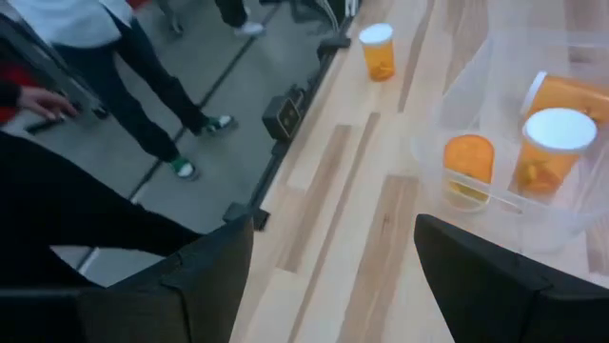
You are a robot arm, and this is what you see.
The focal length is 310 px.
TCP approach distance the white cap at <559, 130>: 143 mm
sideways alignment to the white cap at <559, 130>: right: 188 mm
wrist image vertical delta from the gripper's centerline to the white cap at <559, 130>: up: 4 mm
